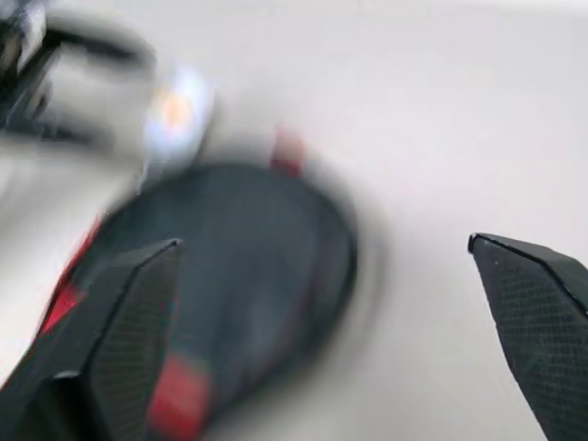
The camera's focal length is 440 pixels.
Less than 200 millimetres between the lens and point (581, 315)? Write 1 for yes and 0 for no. 1
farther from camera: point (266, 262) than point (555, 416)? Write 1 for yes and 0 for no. 1
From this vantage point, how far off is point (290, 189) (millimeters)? 272 millimetres.
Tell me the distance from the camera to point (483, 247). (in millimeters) 104 millimetres.
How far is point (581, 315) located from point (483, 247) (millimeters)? 35 millimetres.
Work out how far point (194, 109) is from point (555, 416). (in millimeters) 313 millimetres.
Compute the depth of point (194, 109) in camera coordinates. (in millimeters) 339 millimetres.
